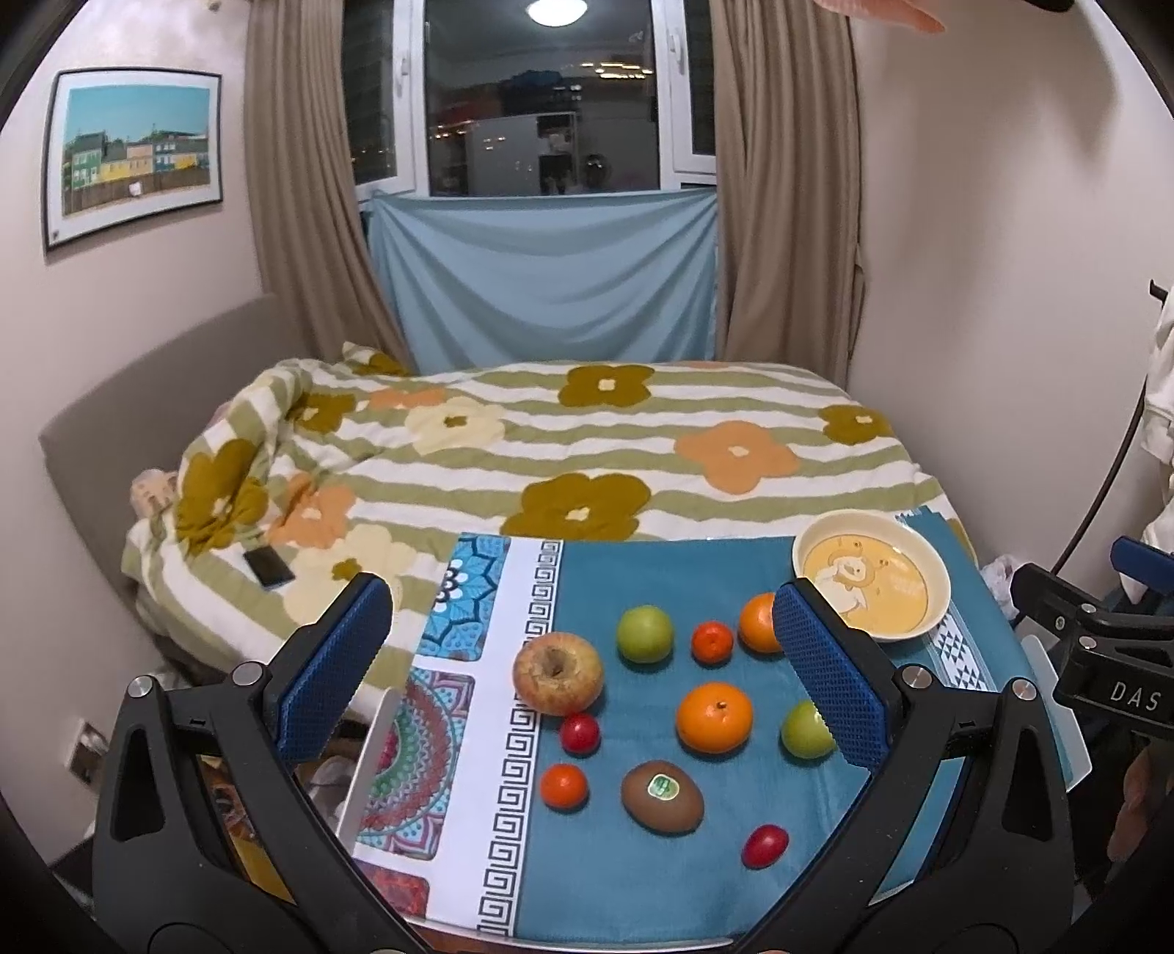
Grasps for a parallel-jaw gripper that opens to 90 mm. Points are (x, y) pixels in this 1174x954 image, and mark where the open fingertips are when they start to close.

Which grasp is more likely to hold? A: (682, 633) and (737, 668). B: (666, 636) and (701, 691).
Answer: A

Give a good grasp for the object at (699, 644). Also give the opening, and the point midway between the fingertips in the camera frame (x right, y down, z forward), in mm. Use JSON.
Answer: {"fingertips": [[690, 625], [730, 676]], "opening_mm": 68, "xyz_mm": [116, 183, 375]}

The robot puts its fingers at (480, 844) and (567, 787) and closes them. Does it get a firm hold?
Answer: No

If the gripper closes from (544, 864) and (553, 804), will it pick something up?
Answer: No

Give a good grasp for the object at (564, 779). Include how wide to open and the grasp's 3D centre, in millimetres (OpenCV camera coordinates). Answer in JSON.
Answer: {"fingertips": [[528, 797], [601, 782]], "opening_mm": 56, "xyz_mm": [-14, 254, 267]}

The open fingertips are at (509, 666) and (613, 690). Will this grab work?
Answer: Yes

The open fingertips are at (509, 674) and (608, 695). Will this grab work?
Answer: Yes

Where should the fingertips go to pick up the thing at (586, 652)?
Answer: [[528, 723], [608, 658]]

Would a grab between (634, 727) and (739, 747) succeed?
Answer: No

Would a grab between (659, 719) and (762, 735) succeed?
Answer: Yes

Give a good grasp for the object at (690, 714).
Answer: [[666, 707], [759, 740]]

